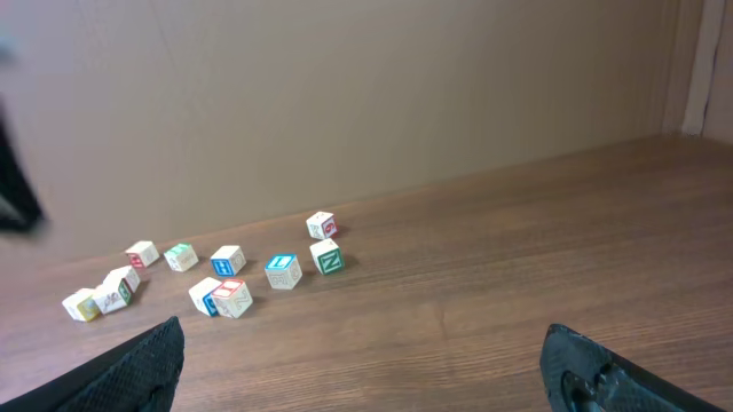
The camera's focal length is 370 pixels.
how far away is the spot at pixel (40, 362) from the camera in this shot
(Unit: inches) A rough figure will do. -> 16in from the camera.
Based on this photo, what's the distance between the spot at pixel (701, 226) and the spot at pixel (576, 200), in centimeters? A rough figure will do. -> Roughly 13cm.
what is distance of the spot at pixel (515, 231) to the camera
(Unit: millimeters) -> I'd estimate 451mm.
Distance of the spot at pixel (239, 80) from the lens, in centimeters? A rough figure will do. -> I'd say 56cm.
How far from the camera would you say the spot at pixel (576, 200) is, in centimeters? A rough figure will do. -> 49cm.
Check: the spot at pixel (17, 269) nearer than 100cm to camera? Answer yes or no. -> yes
